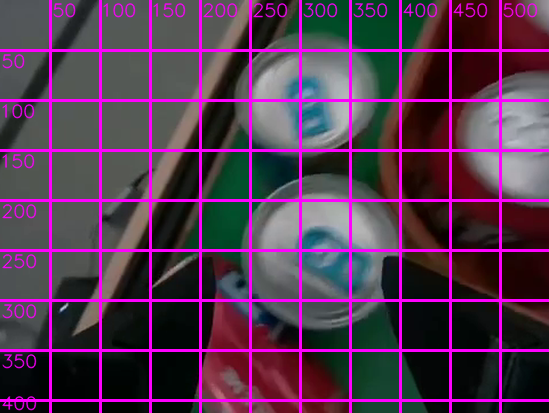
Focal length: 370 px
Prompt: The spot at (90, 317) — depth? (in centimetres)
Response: 24.6

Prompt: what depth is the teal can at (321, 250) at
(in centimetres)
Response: 12.3

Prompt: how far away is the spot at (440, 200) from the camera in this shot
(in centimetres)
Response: 16.5

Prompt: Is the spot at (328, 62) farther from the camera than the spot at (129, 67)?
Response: no

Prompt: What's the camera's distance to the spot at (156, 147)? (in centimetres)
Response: 120.7

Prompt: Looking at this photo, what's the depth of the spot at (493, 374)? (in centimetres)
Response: 6.3

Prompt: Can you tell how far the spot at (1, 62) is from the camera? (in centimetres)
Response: 135.3

